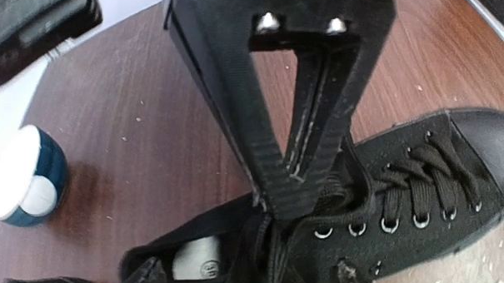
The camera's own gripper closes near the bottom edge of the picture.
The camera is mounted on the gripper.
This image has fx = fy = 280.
- forward distance from the jaw tips along the approach axis to the shoe at (432,175): 37 millimeters.
- the shoe at (432,175) left/right of gripper: Right.
